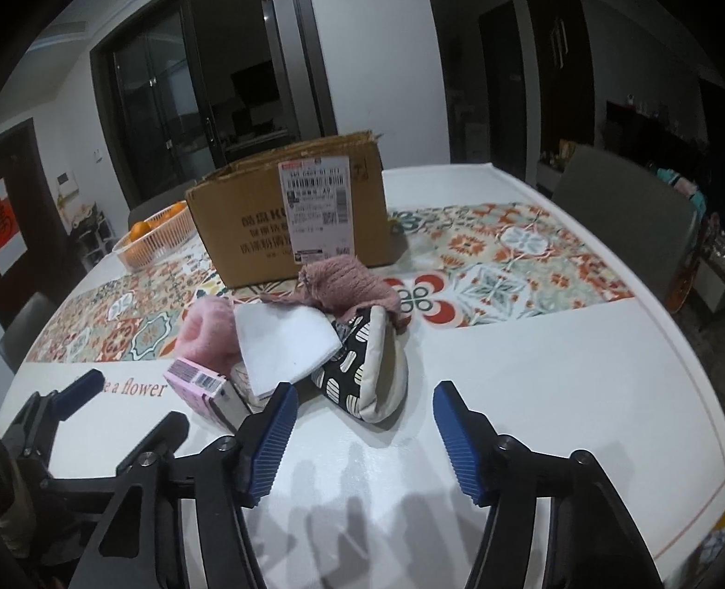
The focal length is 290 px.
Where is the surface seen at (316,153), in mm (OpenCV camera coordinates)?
(-45, -140, 256)

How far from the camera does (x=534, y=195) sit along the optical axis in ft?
1.534

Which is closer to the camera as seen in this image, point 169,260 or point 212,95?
point 169,260

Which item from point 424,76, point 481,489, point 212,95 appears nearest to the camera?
point 481,489

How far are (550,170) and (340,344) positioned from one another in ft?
8.047

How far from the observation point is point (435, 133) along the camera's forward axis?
130.1 cm

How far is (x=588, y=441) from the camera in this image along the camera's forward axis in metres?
0.138

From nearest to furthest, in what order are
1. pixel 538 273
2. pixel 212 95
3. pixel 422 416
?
1. pixel 422 416
2. pixel 538 273
3. pixel 212 95

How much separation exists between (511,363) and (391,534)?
0.526ft

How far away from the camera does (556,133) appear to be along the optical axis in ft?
5.794

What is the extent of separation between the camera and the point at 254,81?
8.663 feet

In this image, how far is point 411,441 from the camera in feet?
0.575

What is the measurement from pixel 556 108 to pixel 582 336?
2.605m

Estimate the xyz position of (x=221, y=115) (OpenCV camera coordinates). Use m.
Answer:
(-1.835, -2.363, 2.864)

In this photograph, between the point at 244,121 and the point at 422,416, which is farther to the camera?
the point at 244,121

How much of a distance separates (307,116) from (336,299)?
61.29 inches

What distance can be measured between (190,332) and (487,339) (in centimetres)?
25.9

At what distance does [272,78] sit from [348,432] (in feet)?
12.677

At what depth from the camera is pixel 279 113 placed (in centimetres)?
299.3

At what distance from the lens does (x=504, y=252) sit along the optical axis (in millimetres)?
331

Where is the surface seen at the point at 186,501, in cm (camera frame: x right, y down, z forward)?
(-13.9, 15.8, 14.6)

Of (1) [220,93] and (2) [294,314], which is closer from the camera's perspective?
(2) [294,314]

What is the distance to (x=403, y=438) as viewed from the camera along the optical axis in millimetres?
178
